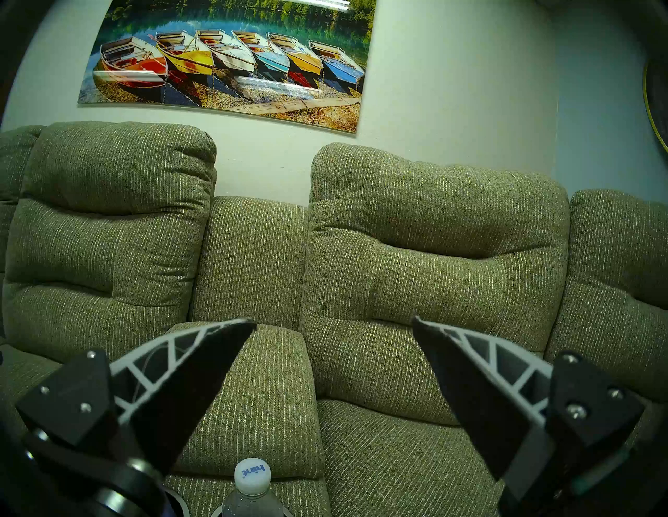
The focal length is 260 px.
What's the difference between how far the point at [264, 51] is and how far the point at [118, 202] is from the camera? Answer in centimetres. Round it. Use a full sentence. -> Relative to the point at [118, 202], the point at [264, 51] is further back by 34 centimeters.
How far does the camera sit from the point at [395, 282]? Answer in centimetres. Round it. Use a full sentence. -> The distance between the camera and the point at [395, 282] comes out to 60 centimeters.
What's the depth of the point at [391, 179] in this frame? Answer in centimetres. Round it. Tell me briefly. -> The point at [391, 179] is at a depth of 63 centimeters.
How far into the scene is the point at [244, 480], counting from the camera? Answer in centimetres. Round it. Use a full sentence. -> The camera sees the point at [244, 480] at a depth of 20 centimeters.
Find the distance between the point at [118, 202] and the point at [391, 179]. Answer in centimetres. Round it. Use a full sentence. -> A straight line from the point at [118, 202] to the point at [391, 179] would be 68 centimeters long.
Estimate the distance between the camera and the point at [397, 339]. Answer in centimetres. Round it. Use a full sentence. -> From the look of it, the point at [397, 339] is 60 centimeters from the camera.
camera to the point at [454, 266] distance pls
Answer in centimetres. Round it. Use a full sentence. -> The camera is separated from the point at [454, 266] by 60 centimeters.
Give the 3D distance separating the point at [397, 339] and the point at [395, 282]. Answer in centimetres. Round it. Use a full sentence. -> In the real scene, the point at [397, 339] and the point at [395, 282] are separated by 14 centimeters, point to point.
